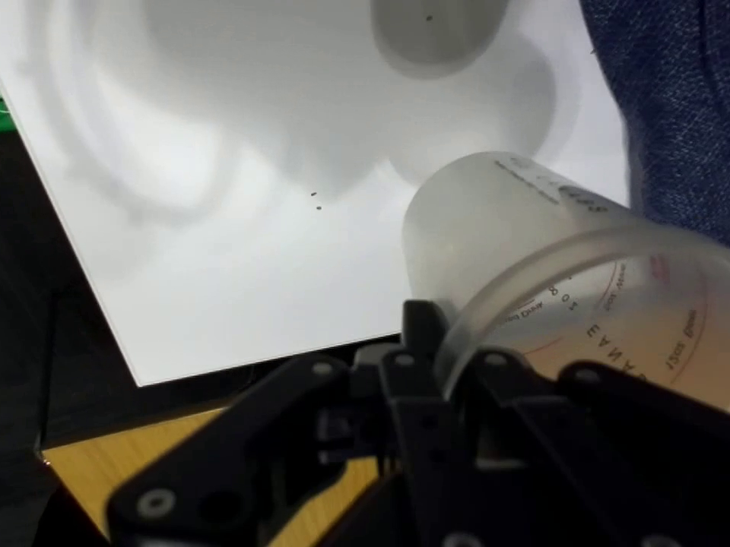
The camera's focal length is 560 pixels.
Input: Between the spot at [622, 362] and the spot at [553, 114], which is at greater depth? Format: JSON
Output: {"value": "spot at [553, 114]"}
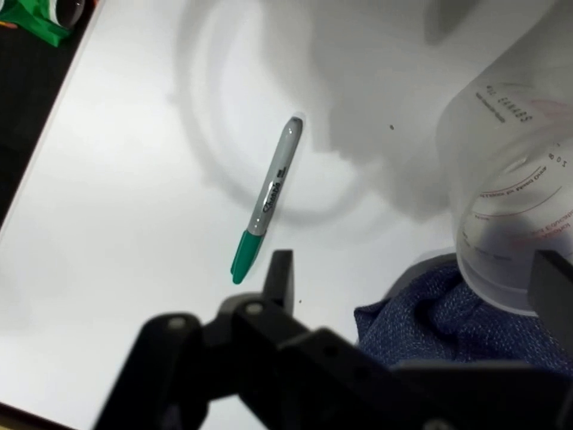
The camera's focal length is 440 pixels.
Input: Between the spot at [410, 357] and the spot at [400, 379], which is at greater depth? Format: JSON
Output: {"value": "spot at [410, 357]"}
